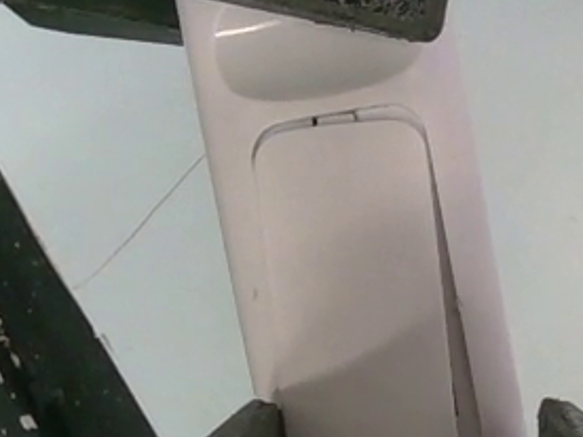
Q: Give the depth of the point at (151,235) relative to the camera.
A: 0.329 m
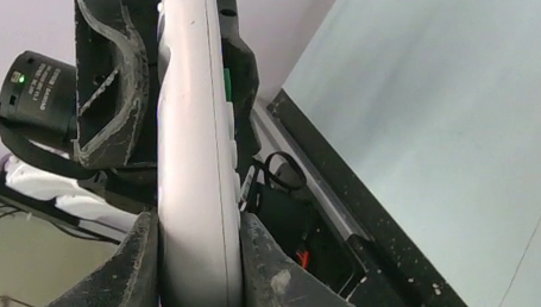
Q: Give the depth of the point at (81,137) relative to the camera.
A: 0.219 m
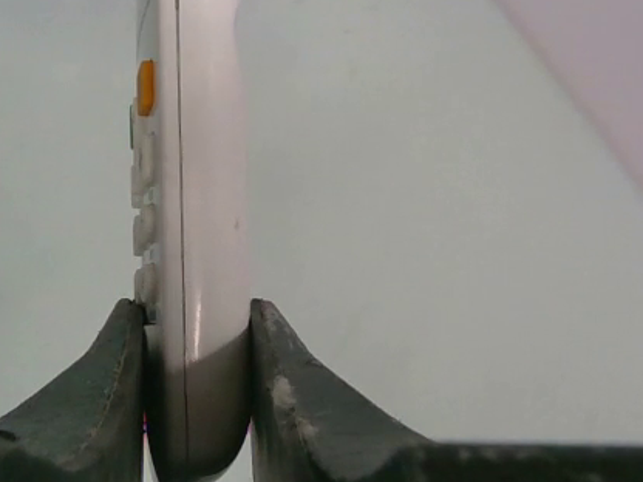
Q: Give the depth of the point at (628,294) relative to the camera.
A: 0.640 m
